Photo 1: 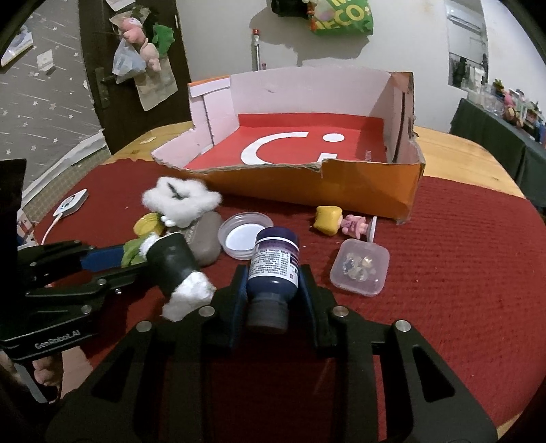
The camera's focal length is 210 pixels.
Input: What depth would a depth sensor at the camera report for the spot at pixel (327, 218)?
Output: Approximately 0.149 metres.
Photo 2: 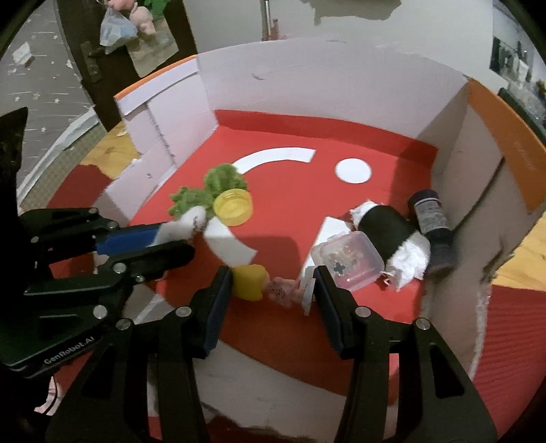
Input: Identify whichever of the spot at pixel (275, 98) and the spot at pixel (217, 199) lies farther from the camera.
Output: The spot at pixel (275, 98).
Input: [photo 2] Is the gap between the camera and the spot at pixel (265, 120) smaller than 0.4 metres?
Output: Yes.
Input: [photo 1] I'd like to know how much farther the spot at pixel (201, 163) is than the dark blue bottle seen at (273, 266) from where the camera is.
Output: Approximately 0.168 metres.
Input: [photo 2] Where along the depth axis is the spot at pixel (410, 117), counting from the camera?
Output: Approximately 0.139 metres.
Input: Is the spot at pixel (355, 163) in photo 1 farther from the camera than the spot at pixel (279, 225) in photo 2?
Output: No.
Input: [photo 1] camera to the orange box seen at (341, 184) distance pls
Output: Approximately 0.139 metres.
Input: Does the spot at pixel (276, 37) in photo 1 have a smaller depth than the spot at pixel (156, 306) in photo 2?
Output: No.
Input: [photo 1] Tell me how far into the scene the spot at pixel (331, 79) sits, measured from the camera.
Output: Approximately 0.265 metres.
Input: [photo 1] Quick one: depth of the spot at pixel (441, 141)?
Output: Approximately 0.288 metres.
